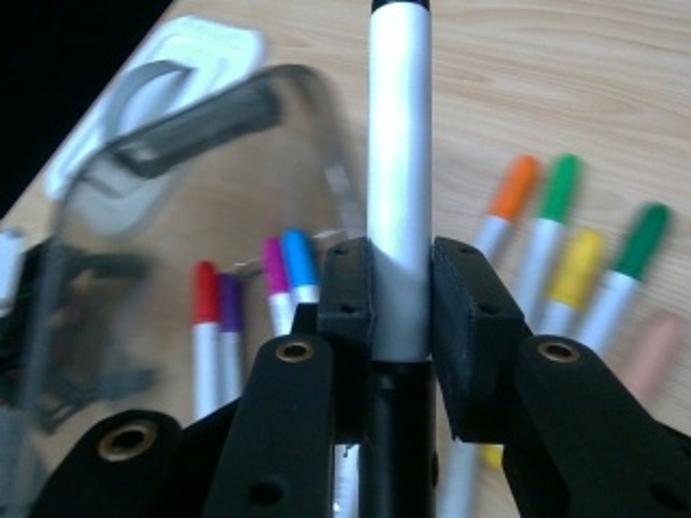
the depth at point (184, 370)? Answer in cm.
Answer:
That's 33.8 cm.
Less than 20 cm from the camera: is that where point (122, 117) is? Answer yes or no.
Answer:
no
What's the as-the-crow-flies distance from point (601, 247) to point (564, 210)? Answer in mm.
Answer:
29 mm or so.
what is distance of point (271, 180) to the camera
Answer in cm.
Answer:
Its depth is about 37.9 cm.
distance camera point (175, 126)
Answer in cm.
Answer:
Around 25.2 cm.
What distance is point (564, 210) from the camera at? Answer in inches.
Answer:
Roughly 10.5 in.
